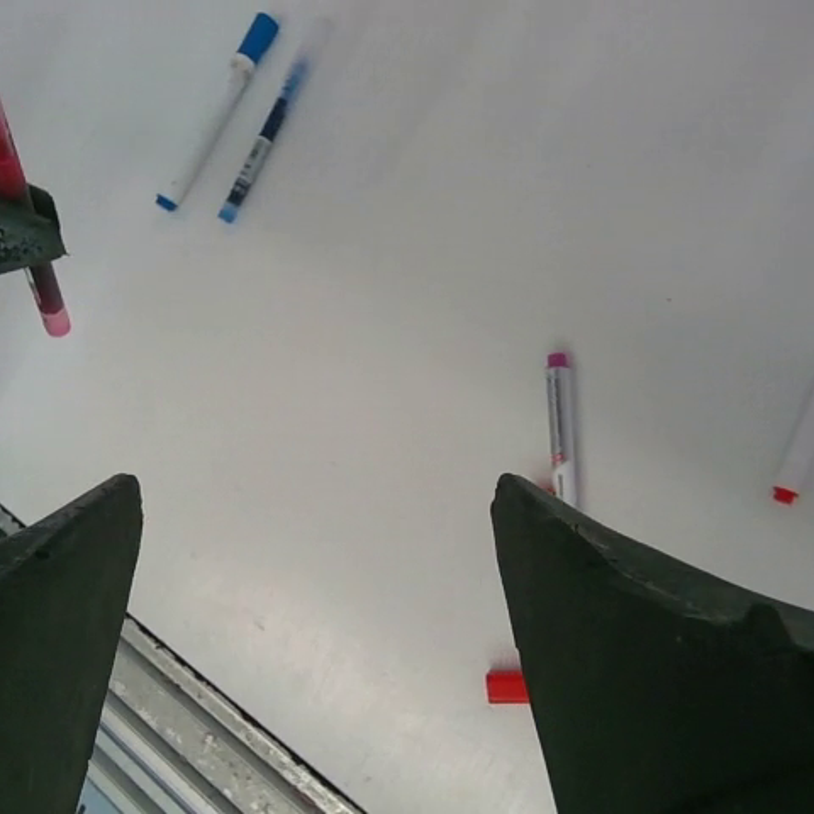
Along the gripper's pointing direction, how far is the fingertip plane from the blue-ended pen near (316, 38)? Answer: Around 37.4 cm to go.
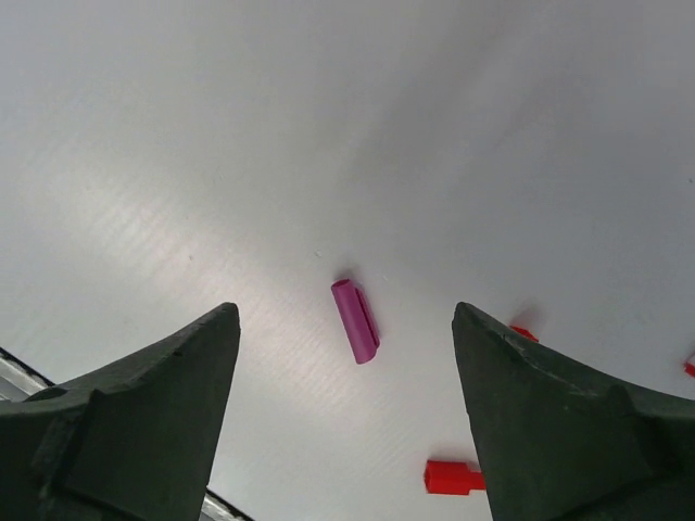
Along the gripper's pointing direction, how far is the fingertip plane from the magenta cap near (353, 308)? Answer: Around 3.0 cm to go.
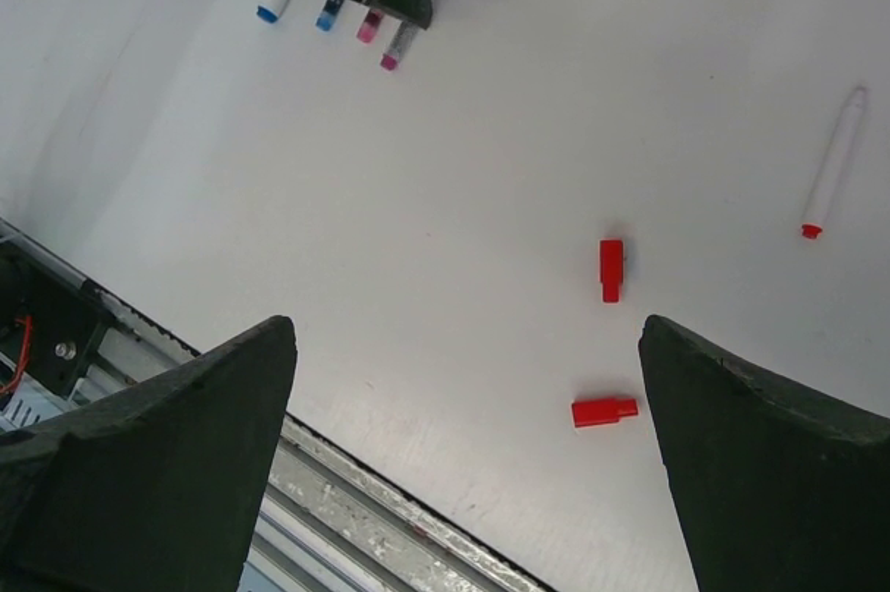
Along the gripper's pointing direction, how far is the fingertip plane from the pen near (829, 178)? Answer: Around 13.5 cm to go.
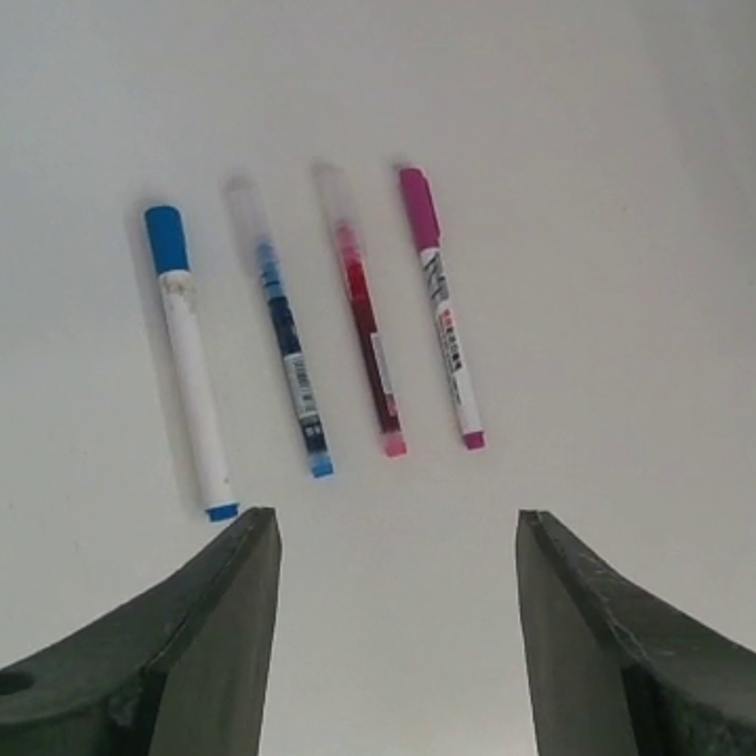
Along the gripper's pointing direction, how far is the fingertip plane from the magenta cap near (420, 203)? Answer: Around 26.1 cm to go.
